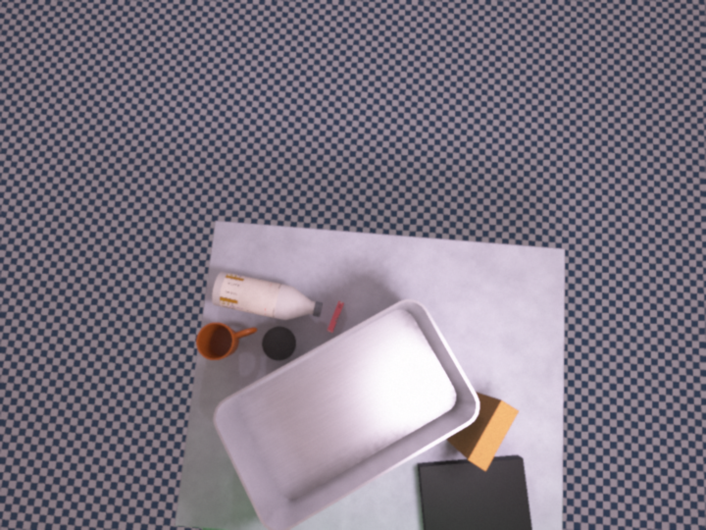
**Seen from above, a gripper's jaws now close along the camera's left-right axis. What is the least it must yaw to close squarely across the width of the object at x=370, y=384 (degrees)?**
61

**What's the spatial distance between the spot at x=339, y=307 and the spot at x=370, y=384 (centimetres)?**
16

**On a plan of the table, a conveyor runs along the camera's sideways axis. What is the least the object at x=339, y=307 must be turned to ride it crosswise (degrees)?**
21

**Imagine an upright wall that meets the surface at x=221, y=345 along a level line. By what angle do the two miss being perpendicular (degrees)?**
0

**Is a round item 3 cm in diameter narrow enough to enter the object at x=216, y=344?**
Yes

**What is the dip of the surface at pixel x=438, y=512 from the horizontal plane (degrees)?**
0

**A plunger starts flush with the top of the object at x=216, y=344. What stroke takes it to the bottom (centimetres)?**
6

